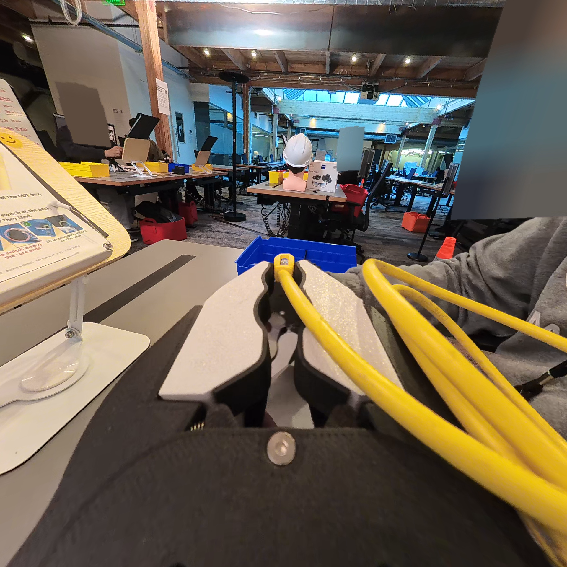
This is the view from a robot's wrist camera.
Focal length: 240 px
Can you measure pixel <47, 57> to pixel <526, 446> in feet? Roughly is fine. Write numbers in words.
Twenty-eight feet
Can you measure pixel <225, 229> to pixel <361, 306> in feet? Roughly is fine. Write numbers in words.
Twelve feet
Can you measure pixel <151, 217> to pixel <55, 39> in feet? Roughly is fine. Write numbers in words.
Nineteen feet
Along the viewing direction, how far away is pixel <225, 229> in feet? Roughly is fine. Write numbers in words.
Twelve feet
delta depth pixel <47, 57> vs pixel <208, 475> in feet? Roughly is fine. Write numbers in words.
Sixteen feet
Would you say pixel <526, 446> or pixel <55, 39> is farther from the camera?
Pixel <55, 39>
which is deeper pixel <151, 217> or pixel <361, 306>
Pixel <151, 217>
